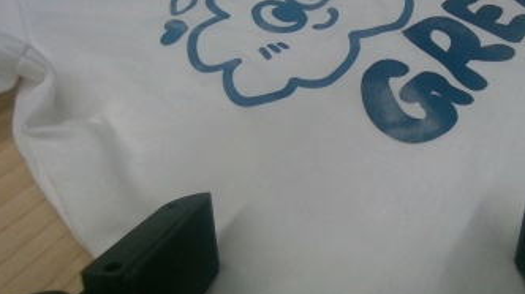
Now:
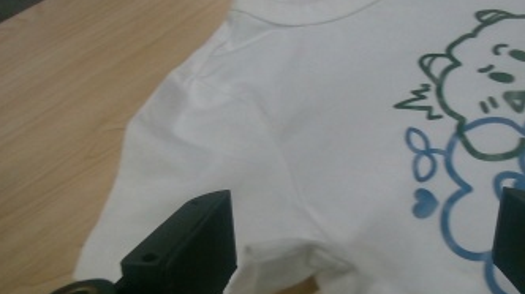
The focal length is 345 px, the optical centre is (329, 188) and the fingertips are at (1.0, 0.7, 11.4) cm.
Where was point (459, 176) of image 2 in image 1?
[217, 6]
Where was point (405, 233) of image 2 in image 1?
[146, 58]
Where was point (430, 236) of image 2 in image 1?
[174, 57]
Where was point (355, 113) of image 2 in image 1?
out of view
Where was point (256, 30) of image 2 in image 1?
out of view
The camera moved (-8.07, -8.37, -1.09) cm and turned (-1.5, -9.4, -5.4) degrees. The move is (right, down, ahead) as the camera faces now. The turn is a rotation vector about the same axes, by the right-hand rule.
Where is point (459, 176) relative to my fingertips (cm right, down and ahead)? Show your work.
Match in image 1: (217, 6)
Lens distortion: small
Corrected for the turn = (217, 6) rotated by (1.5, 9.4, 5.4) degrees = (293, -6)
Shift in y = -6 - 176 = -182 px
Pixels from centre = -6 - 188 = -194 px
Depth = (focal length * move down - pixels from centre * move ahead) / shift = (345 * (-8.37) - (-194) * (-1.09)) / (-182) = (-2887.65 - 211.46) / (-182) = -3099.11 / (-182) = 17.0 cm
Right of the camera = (x - centre x) * depth / focal length = (459 - 329) * 17.0 / 345 = 6.4 cm
Down from the camera = (y - centre y) * depth / focal length = (176 - 188) * 17.0 / 345 = -0.6 cm
Offset = (right, down, depth) - fingertips = (6.4, -0.6, 17.0) - (1.0, 0.7, 11.4) = (5.4, -1.3, 5.6) cm
Between the fingers? no
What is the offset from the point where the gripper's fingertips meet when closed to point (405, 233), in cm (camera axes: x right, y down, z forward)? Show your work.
Match in image 1: (146, 58)
Lens distortion: small
Corrected for the turn = (146, 58) rotated by (1.5, 9.4, 5.4) degrees = (224, 43)
Shift in y = 43 - 233 = -190 px
Pixels from centre = 43 - 188 = -145 px
Depth = (focal length * move down - pixels from centre * move ahead) / shift = (345 * (-8.37) - (-145) * (-1.09)) / (-190) = (-2887.65 - 158.05) / (-190) = -3045.7 / (-190) = 16.0 cm
Right of the camera = (x - centre x) * depth / focal length = (405 - 329) * 16.0 / 345 = 3.5 cm
Down from the camera = (y - centre y) * depth / focal length = (233 - 188) * 16.0 / 345 = 2.1 cm
Offset = (right, down, depth) - fingertips = (3.5, 2.1, 16.0) - (1.0, 0.7, 11.4) = (2.5, 1.4, 4.6) cm
Between the fingers? no
